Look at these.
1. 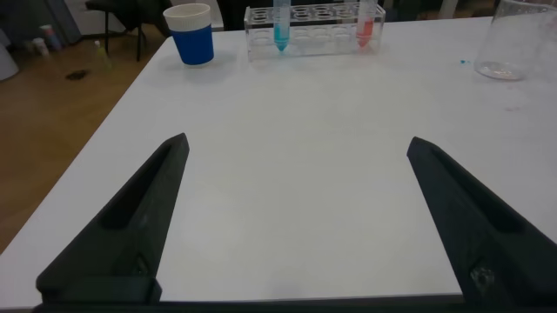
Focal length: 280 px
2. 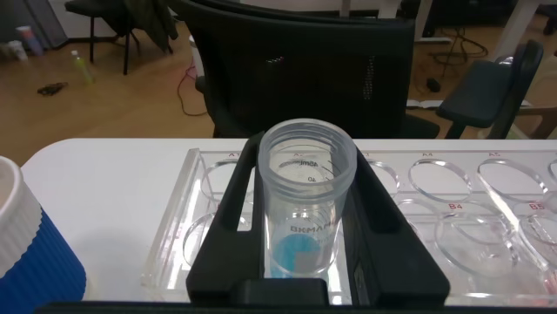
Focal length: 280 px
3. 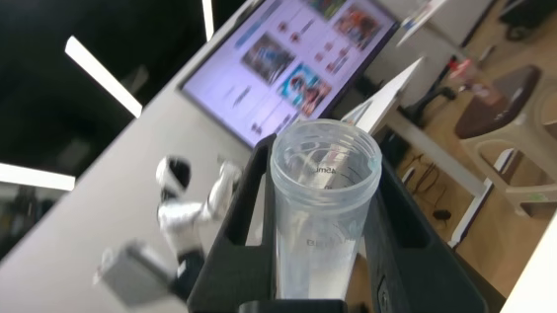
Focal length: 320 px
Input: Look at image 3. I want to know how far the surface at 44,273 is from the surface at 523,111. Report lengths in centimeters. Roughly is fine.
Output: 342
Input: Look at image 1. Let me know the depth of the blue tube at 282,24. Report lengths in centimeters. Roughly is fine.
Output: 47
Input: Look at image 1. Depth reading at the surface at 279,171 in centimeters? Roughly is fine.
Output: 31
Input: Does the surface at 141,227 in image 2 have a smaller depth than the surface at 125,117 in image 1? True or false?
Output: True
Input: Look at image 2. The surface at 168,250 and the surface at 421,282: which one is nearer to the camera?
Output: surface at 421,282
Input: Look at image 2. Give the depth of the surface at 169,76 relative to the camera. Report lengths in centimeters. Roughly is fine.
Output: 189
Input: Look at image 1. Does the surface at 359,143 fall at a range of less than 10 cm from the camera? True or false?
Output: False
